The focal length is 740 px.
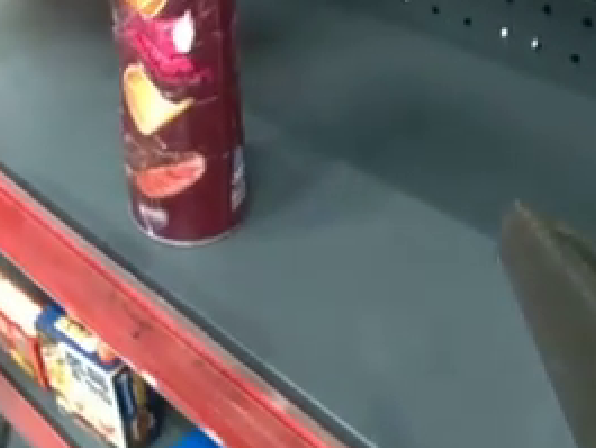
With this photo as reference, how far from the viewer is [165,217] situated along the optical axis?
0.38 meters

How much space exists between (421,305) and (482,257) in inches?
1.80

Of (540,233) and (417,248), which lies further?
(417,248)

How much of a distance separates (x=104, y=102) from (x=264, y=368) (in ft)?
0.77

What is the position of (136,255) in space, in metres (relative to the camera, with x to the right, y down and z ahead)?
(-0.086, 0.017, 0.386)

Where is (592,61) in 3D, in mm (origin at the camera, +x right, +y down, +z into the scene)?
(173, -96, 483)

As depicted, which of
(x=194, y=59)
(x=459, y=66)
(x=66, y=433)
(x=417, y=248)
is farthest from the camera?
(x=66, y=433)

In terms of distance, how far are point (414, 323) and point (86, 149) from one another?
0.22 m

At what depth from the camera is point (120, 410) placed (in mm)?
662

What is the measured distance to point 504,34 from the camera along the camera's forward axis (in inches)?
20.16

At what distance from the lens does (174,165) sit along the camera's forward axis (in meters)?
0.36

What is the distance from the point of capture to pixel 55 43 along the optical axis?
53.5 cm

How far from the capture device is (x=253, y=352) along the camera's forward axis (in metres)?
0.35

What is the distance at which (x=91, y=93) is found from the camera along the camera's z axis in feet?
1.61

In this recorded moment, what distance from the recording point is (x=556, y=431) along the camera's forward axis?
327 millimetres

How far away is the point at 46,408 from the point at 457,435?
0.56 metres

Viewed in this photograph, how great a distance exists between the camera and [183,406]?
0.36 metres

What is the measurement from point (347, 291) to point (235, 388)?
7.6 centimetres

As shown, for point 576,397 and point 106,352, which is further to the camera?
point 106,352

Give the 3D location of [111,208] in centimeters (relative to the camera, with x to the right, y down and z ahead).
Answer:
(-10.6, -0.9, 41.1)

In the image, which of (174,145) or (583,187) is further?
(583,187)

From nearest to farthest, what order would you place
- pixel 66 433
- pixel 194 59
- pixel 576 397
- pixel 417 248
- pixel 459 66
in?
pixel 576 397 → pixel 194 59 → pixel 417 248 → pixel 459 66 → pixel 66 433

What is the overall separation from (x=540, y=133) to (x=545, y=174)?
0.04 m
